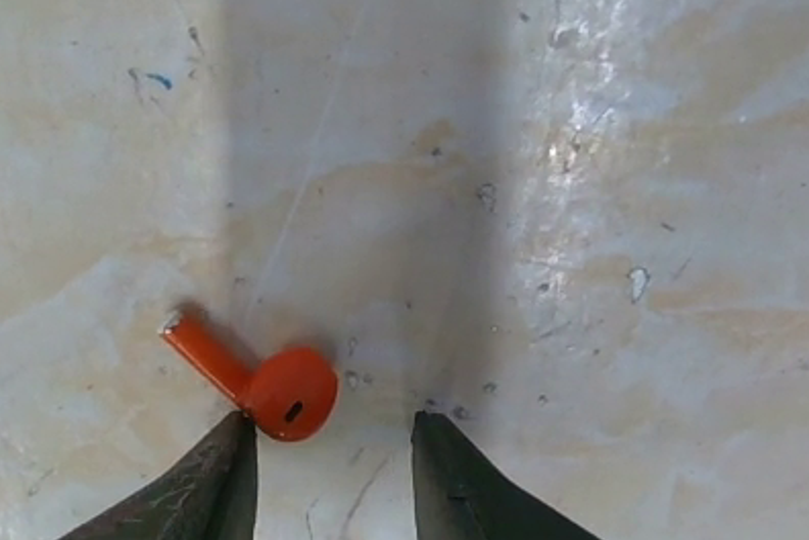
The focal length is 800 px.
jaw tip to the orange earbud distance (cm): 1.3
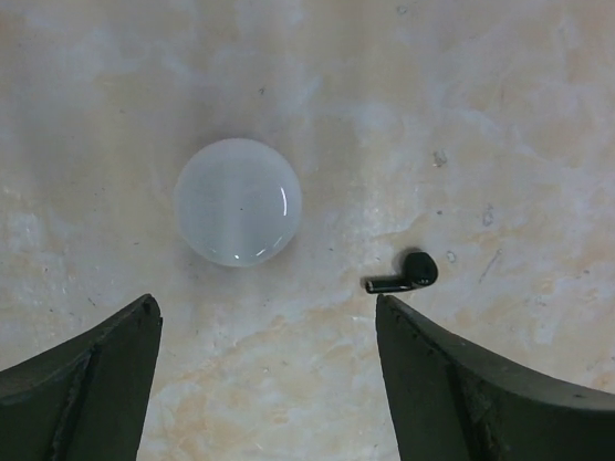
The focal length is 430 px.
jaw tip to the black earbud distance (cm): 8.1
